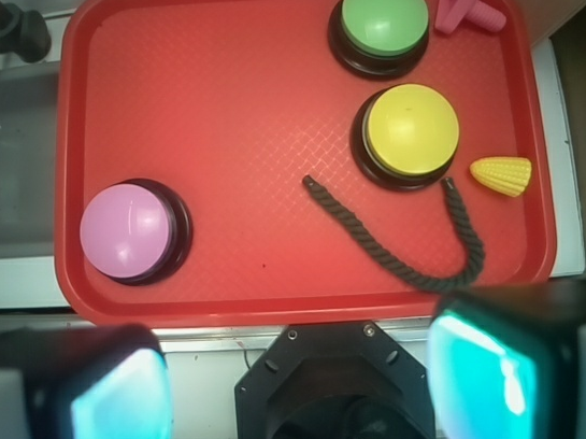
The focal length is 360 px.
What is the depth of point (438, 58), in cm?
31.3
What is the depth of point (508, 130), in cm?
30.6
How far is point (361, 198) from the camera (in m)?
0.30
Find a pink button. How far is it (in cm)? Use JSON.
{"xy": [130, 230], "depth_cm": 25.3}
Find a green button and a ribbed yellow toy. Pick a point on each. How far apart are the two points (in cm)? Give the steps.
Green button: pixel (384, 18), depth ≈ 28.1 cm
Ribbed yellow toy: pixel (502, 175), depth ≈ 28.1 cm
Difference in the image plane ≈ 15.9 cm
Depth difference = 28.1 - 28.1 = 0.0 cm
Distance = √(difference in the image plane² + depth difference²) = √(15.9² + 0.0²) = 15.9 cm
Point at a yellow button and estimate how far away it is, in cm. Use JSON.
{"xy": [412, 130], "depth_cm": 26.9}
